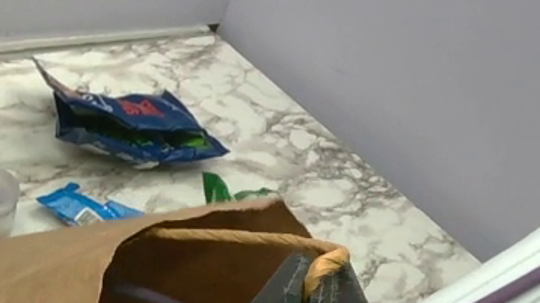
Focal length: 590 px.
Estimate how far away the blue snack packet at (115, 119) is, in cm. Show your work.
Real span ≈ 18.6 cm
Edges: (56, 106), (220, 144)
Apparent span = √((220 - 56)² + (144 - 106)²) = 168 px
Depth = focal length · real span / apparent span = 590 · 18.6 / 168 = 65.3 cm
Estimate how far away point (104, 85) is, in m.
0.782
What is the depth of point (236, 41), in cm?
107.7
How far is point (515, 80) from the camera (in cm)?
81.7
